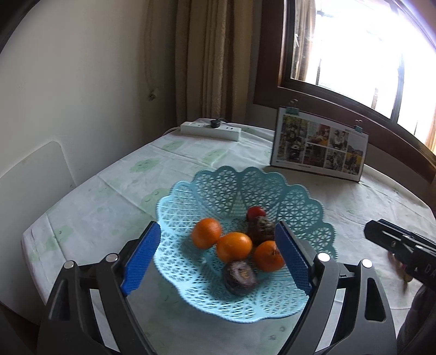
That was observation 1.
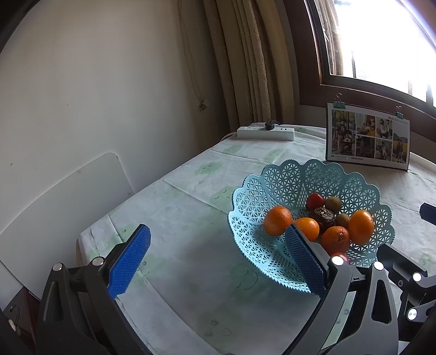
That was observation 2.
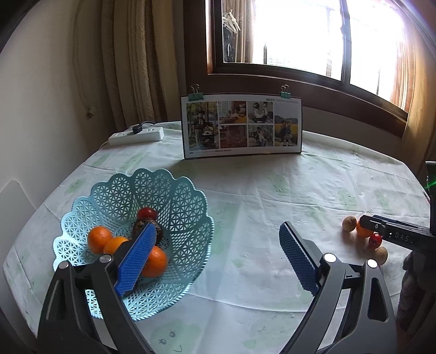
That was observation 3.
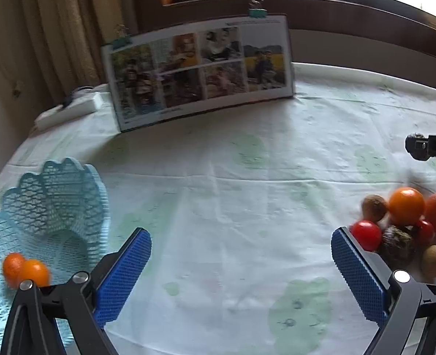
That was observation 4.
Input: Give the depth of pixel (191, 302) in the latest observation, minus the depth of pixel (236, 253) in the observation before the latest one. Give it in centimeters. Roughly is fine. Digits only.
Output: -4
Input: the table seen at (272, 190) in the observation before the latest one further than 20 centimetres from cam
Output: yes
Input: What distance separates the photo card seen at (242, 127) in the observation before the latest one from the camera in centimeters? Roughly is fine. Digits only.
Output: 36
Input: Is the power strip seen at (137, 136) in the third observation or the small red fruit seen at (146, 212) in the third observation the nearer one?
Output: small red fruit
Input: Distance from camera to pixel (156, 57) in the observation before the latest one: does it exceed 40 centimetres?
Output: yes
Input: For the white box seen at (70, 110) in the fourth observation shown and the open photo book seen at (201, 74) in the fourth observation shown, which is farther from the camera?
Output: white box
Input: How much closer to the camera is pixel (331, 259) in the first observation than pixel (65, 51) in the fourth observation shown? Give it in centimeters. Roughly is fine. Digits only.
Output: 49
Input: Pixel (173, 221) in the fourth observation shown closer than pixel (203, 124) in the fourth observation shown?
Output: yes
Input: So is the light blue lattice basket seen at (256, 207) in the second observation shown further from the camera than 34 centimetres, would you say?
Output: no
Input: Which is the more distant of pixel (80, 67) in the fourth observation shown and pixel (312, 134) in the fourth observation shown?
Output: pixel (80, 67) in the fourth observation shown
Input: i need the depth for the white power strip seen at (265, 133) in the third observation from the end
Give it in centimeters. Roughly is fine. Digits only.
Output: 49
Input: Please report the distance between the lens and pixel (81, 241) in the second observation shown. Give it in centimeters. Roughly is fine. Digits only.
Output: 24
